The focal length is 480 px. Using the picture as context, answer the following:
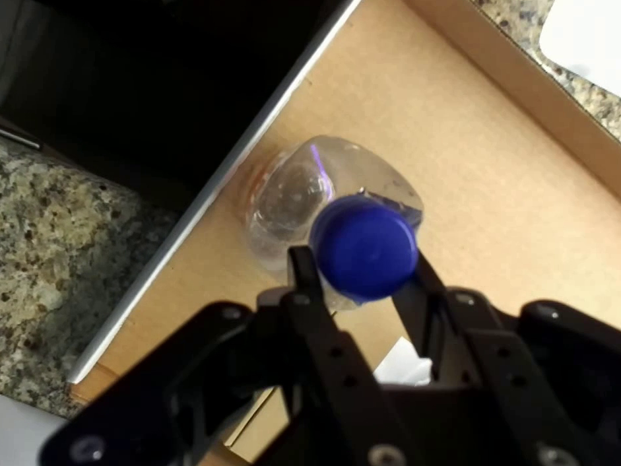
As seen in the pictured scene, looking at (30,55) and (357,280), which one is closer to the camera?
(357,280)

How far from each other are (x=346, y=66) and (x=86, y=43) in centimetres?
94.7

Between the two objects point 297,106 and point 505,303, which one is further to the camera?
point 505,303

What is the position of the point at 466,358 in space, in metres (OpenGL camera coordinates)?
(0.033, -0.027, -0.105)

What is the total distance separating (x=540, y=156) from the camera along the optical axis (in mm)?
361

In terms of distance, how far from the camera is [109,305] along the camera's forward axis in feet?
1.013

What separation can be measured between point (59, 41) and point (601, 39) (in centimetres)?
105.2

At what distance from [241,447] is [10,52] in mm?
1073

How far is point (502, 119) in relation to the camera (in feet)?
1.147

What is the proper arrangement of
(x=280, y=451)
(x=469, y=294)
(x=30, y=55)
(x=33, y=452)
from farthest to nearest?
(x=30, y=55), (x=33, y=452), (x=469, y=294), (x=280, y=451)

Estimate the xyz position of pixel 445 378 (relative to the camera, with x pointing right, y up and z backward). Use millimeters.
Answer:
(34, -37, -126)

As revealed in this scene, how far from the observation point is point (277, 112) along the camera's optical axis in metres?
0.299

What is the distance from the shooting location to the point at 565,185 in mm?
368

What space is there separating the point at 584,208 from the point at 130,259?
32.7 centimetres

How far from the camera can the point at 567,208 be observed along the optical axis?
0.372 meters

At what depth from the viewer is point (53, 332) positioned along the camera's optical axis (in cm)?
30.3

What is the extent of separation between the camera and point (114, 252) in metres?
0.304

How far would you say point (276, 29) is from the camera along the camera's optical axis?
113.9cm

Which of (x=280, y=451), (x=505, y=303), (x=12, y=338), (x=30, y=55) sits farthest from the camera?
(x=30, y=55)

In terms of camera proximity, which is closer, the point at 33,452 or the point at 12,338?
the point at 33,452

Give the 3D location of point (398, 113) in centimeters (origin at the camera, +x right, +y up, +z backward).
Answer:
(5.8, 8.1, -33.2)

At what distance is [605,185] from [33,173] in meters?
0.397

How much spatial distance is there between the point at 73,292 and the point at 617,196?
39.3 cm
